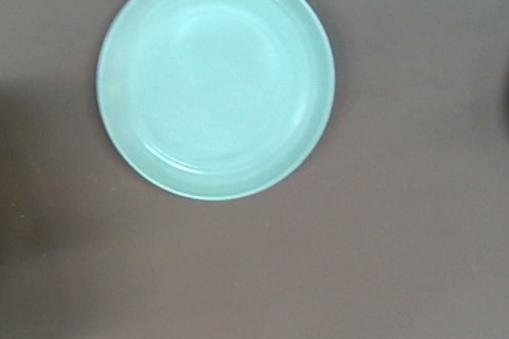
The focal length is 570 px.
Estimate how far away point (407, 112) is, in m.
0.51
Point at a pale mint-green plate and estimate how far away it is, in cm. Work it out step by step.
Pixel: (217, 58)
Endpoints: (98, 81), (334, 81)
Size in the image = 334 - 98 = 236 px
True size ≈ 20.1 cm
Depth = focal length * true size / size in the image = 570 * 20.1 / 236 = 48.5 cm
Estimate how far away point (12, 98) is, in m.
0.51
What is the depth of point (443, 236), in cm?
56.2
